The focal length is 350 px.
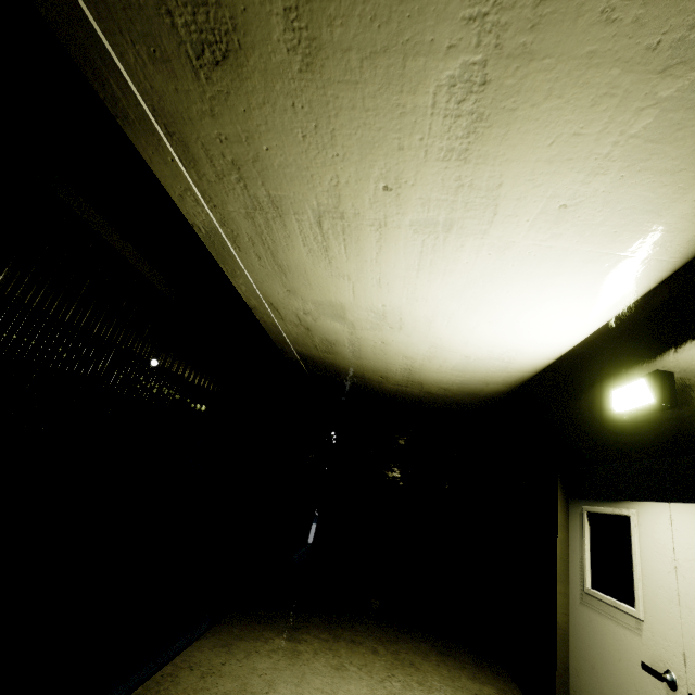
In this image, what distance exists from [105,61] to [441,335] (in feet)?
11.1

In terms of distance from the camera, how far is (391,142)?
1893 millimetres

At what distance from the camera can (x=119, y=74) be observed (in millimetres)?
1871

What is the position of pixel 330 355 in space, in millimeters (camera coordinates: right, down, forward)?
(-261, 126, 5395)

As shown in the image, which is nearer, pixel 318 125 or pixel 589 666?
pixel 318 125

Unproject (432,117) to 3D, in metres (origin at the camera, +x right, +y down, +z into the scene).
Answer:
(0.42, -1.14, 1.72)

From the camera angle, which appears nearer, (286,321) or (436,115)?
(436,115)

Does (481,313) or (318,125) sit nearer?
(318,125)

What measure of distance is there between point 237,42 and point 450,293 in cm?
226

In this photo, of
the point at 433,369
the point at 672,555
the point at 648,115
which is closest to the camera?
the point at 648,115

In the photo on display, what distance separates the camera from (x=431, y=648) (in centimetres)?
461

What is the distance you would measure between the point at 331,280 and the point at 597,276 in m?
2.13

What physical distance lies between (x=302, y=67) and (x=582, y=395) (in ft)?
13.3

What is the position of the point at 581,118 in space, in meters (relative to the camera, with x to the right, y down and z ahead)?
(1.06, -1.04, 1.58)

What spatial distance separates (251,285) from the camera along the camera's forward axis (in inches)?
149

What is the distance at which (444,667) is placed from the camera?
417cm

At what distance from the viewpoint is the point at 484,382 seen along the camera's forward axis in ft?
16.3

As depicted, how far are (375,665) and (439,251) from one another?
4.40 metres

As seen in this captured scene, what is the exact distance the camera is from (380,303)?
3.54 metres

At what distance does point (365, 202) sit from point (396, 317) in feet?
5.28

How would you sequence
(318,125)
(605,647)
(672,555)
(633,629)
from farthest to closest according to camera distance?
(605,647)
(633,629)
(672,555)
(318,125)

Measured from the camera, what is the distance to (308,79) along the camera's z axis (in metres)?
1.69

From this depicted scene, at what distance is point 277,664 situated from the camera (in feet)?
11.1
